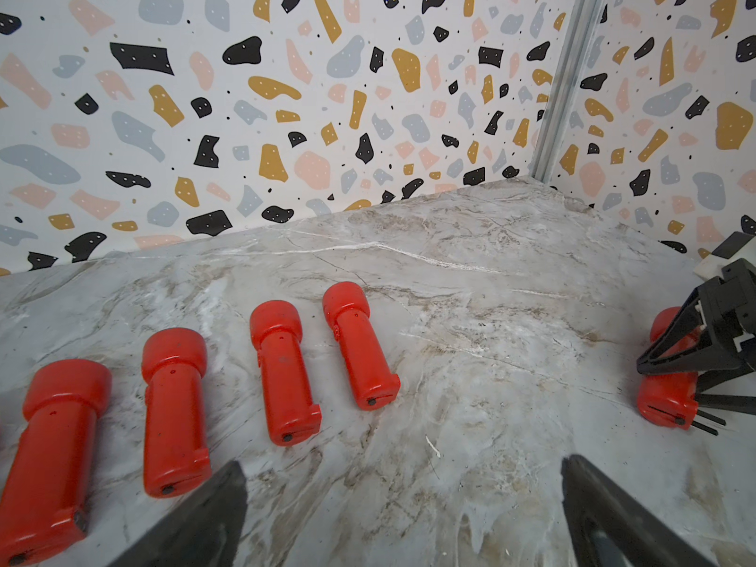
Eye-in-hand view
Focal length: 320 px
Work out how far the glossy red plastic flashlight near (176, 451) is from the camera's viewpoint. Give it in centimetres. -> 20.8 cm
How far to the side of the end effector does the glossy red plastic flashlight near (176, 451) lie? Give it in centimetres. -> left 14.8 cm
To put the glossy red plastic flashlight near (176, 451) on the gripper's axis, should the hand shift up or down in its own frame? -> down
